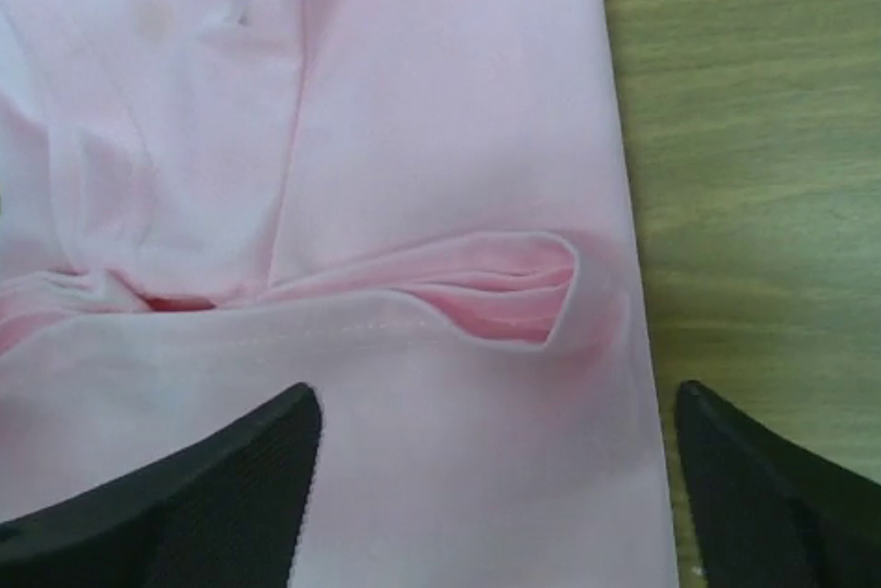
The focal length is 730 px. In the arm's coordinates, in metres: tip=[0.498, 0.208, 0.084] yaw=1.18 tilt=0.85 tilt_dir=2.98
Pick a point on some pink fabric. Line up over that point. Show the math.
Pink fabric: at (297, 93)
Going straight down, the gripper lands at: (551, 363)
Error right in the image ≈ -0.078 m
Error up in the image ≈ 0.080 m
Image right, in the arm's axes = (cos(yaw), sin(yaw)) = (cos(1.18), sin(1.18)) = (0.381, 0.925)
Image up, in the arm's axes = (-sin(yaw), cos(yaw)) = (-0.925, 0.381)
Move = error right × image right + error up × image up = -0.078 × (0.381, 0.925) + 0.080 × (-0.925, 0.381) = (-0.104, -0.042) m
New position = tip + move = (0.498, 0.208) + (-0.104, -0.042) = (0.394, 0.166) m
Distance to move = √((-0.104)² + (-0.042)²) = 0.112 m
Lined up to begin with (within 0.02 m)? 0.112 ≥ 0.02, so no
